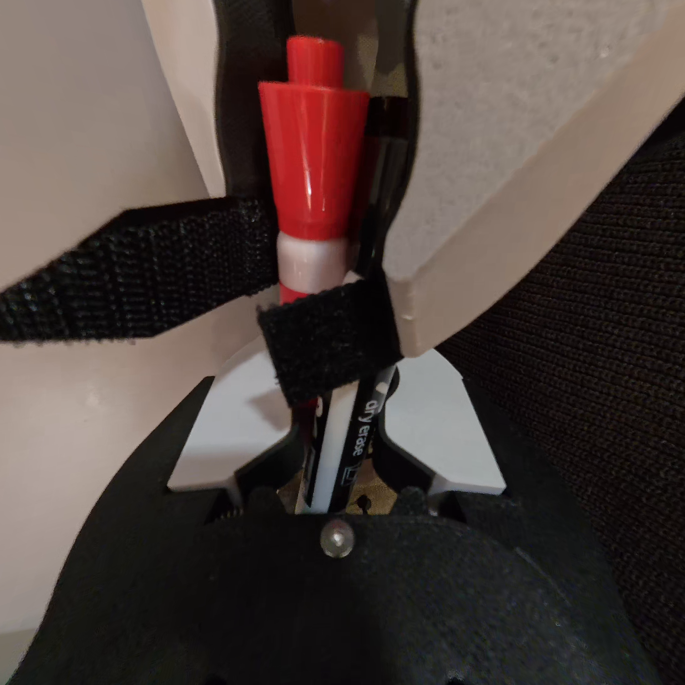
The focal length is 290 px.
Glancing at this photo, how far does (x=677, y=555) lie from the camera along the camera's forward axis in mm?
126

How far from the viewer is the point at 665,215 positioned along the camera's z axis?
0.13m

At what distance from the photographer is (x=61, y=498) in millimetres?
156

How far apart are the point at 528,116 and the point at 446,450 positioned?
64 millimetres

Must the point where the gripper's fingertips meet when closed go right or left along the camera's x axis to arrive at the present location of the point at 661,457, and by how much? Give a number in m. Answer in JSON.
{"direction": "right", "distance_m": 0.144}

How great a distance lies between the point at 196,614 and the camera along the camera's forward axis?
42 millimetres

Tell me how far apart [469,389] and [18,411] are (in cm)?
19.2

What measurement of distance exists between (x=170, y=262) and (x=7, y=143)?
4.25 inches

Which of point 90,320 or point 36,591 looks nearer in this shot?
point 90,320

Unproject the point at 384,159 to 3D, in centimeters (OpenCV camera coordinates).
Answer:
(0.7, -3.0, 4.7)

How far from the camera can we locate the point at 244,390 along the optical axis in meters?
0.09

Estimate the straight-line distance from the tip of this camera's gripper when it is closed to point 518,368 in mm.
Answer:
111

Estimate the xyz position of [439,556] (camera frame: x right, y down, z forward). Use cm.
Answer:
(1.6, 3.6, 4.8)

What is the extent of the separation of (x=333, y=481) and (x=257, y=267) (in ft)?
0.22

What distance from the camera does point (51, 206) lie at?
10.5 centimetres

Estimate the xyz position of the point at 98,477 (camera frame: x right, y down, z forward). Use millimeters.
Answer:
(-135, 75, 159)

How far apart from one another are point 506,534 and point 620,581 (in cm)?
15.7

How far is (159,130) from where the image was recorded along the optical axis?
0.348 ft

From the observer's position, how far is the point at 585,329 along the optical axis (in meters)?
0.15

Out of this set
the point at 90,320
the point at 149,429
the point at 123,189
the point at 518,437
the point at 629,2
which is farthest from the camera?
the point at 149,429

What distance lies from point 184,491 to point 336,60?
0.272ft

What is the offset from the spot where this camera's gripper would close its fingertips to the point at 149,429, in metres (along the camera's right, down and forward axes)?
(-0.104, 0.057, 0.013)

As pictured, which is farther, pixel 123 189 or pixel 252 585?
pixel 123 189

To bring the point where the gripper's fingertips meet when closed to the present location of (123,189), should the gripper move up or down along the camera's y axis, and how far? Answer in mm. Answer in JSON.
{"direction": "up", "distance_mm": 50}

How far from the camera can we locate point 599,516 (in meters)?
0.14

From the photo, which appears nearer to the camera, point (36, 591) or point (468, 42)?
point (468, 42)

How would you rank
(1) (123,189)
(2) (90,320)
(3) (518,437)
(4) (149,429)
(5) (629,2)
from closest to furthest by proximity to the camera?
1. (5) (629,2)
2. (2) (90,320)
3. (3) (518,437)
4. (1) (123,189)
5. (4) (149,429)
